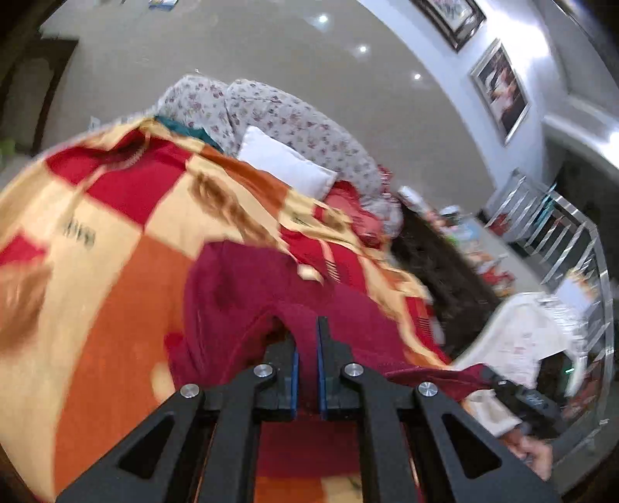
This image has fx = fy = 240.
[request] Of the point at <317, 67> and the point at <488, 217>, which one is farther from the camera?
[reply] Farther: the point at <488, 217>
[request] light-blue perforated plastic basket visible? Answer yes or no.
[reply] no
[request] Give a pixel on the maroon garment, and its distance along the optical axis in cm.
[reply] <247, 286>, 28.1cm
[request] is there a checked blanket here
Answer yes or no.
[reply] yes
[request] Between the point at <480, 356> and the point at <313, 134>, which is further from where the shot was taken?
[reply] The point at <313, 134> lies farther out.
